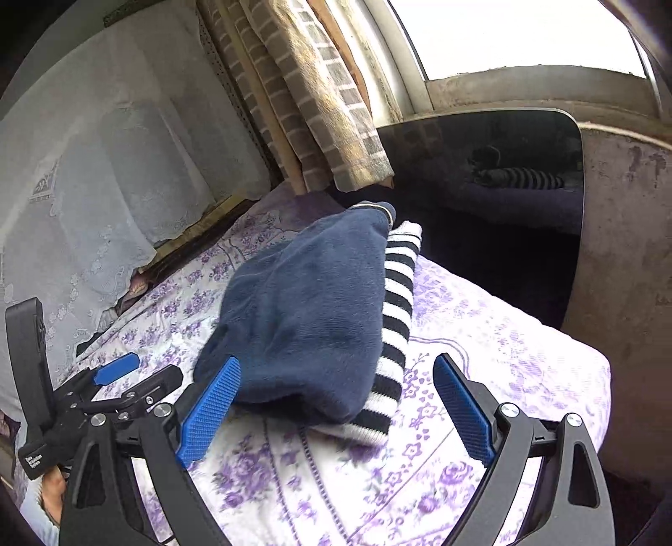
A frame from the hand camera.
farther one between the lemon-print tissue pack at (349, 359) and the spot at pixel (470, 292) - not in frame
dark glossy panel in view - YES
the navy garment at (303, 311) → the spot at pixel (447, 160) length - 43.0 centimetres
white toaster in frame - NO
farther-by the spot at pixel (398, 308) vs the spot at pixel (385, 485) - 9.2 centimetres
